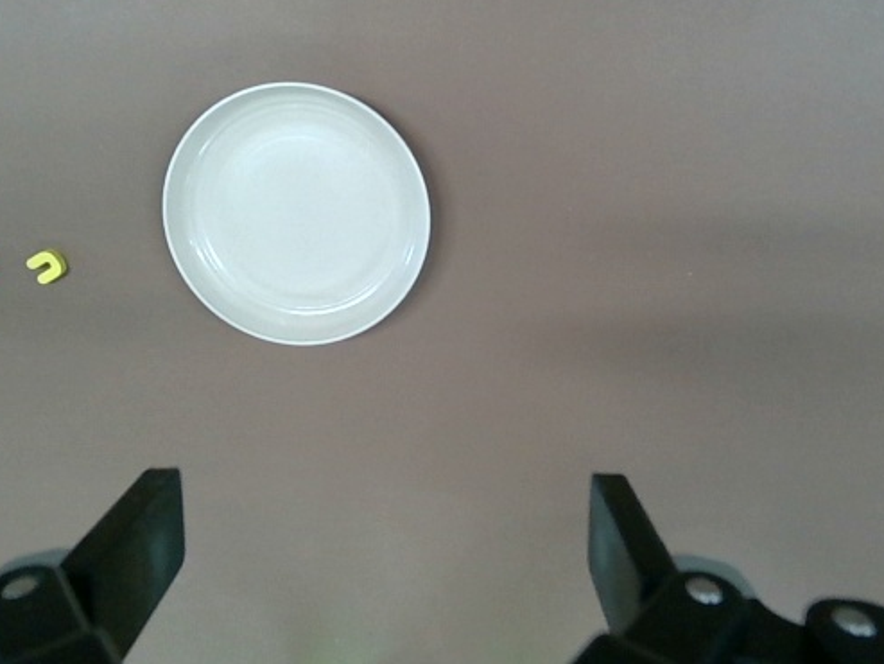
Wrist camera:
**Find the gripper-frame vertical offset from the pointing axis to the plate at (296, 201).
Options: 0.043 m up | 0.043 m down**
0.043 m up

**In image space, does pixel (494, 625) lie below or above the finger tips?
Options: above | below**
below

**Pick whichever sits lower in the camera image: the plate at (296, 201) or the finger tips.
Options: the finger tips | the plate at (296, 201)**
the finger tips

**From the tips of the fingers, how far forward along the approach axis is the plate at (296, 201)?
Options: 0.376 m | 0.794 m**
0.376 m

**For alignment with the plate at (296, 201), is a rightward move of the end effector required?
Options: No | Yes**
No

